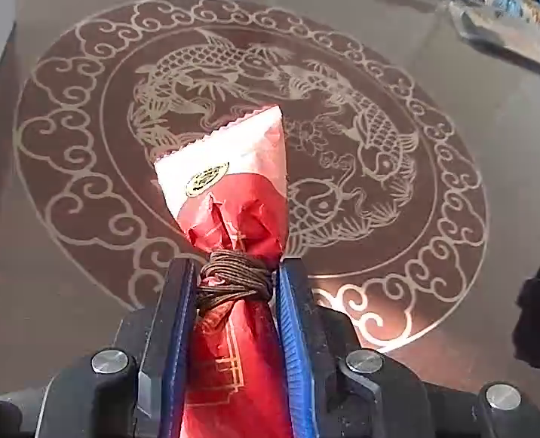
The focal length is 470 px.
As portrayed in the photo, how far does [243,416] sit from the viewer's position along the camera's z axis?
3.50 inches

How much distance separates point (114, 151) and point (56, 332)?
0.115 meters

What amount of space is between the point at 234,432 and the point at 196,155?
0.079 meters

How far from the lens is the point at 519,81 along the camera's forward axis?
0.534 meters

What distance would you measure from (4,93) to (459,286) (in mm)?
325

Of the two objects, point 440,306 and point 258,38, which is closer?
point 440,306

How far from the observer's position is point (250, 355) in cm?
9.5

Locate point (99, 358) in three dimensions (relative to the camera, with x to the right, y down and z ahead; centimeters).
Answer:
(-2.9, 2.5, 7.5)

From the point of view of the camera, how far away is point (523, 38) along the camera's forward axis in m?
0.624

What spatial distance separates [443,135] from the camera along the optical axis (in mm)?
389

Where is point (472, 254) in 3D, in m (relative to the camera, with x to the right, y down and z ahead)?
(0.148, 0.029, 0.319)

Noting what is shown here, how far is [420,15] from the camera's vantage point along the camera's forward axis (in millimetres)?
533

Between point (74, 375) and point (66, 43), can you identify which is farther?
point (66, 43)

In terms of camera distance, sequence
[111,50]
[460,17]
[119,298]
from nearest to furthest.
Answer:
[119,298] → [111,50] → [460,17]

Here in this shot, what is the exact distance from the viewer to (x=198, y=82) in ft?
1.044

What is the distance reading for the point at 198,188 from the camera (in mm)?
125

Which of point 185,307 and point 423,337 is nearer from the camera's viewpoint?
point 185,307

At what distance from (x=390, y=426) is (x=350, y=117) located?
0.314 meters

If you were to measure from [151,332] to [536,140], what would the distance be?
1.652 ft

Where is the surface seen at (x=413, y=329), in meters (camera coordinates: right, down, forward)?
(0.086, 0.068, 0.265)

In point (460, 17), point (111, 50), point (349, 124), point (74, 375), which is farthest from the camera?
point (460, 17)

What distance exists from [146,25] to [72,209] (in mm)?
183

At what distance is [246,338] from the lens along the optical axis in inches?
3.82
